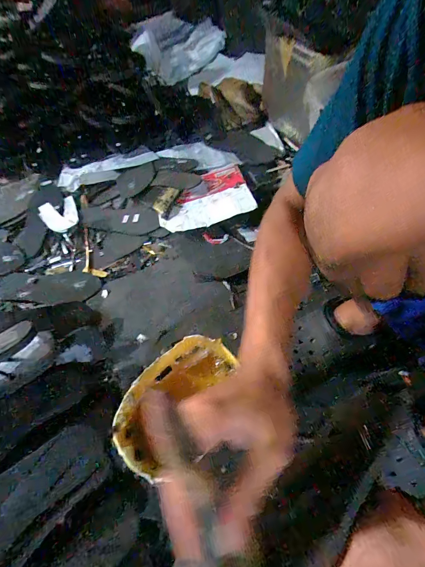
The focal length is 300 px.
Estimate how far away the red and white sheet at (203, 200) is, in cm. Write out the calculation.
Endpoints: (159, 219), (247, 186)
Physical size ~ 23.8 cm
Size in pixels = sqrt((247 - 159)**2 + (219 - 186)**2) = 94 px
Depth = focal length * physical size / size in pixels = 300 * 23.8 / 94 = 76.0 cm
